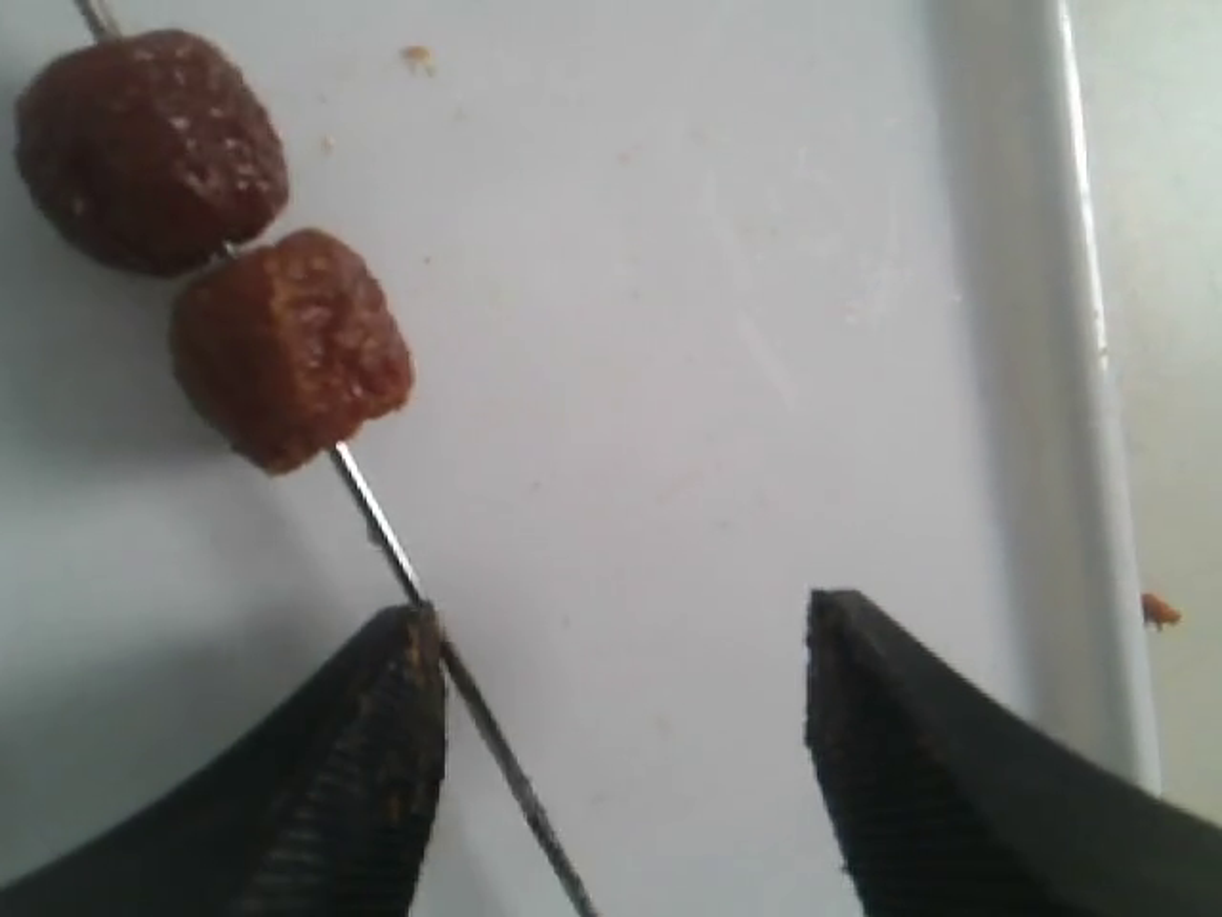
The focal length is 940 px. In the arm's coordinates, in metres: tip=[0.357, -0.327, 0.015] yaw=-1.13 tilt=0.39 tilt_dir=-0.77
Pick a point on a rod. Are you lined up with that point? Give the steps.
Rod: at (384, 541)
Spot straight below the gripper: (558, 591)
Offset right in the picture ~ -0.025 m
Offset up in the picture ~ 0.012 m
Picture right, in the arm's axes = (cos(yaw), sin(yaw)) = (cos(-1.13), sin(-1.13)) = (0.427, -0.904)
Picture up, in the arm's axes = (-sin(yaw), cos(yaw)) = (0.904, 0.427)
Move = offset right * picture right + offset up * picture up = -0.025 * (0.427, -0.904) + 0.012 * (0.904, 0.427) = (0.000, 0.028) m
Goal = tip + move = (0.357, -0.327) + (0.000, 0.028) = (0.357, -0.299) m
Distance to move = sqrt(0.000**2 + 0.028**2) = 0.028 m
Lined up (within 0.02 m)? 0.028 >= 0.02, so no
